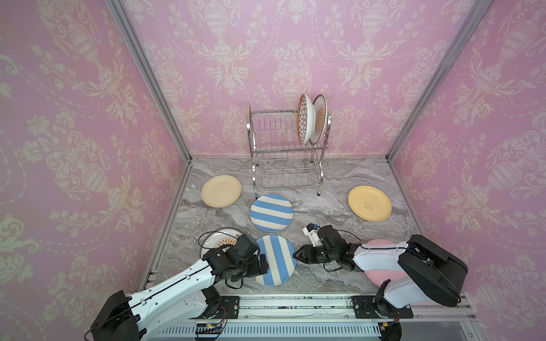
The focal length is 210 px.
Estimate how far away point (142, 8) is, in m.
0.731
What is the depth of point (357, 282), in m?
0.809
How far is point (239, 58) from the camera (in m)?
0.853
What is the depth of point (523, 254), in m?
0.595
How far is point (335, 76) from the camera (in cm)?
90.5
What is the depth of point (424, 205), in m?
0.997
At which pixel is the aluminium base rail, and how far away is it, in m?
(299, 318), 0.738 m
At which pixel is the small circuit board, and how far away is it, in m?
(202, 328), 0.747 m
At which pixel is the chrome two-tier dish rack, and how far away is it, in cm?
(279, 160), 121.9 cm
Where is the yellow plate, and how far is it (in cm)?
(368, 203), 103.2 cm
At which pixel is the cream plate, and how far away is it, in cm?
(217, 192), 107.1 cm
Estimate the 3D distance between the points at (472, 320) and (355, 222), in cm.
49.1
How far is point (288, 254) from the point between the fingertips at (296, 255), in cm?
3.5
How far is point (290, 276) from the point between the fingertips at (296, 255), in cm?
7.9
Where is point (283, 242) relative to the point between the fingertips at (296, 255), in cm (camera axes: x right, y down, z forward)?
-5.2, -3.7, 5.3
